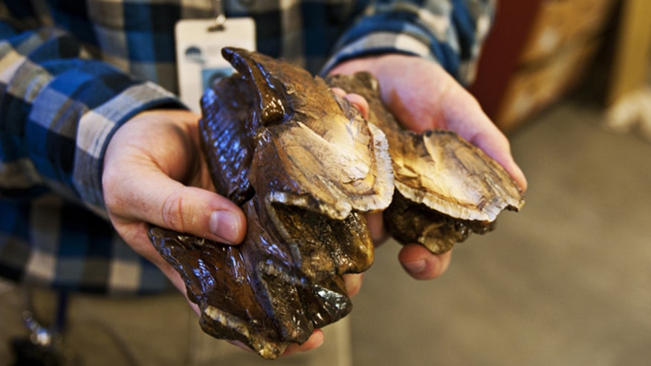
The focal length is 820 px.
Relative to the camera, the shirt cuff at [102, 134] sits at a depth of 19.7 in.
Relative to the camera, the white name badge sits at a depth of 23.1 in.
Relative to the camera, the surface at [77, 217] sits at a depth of 24.6 in.
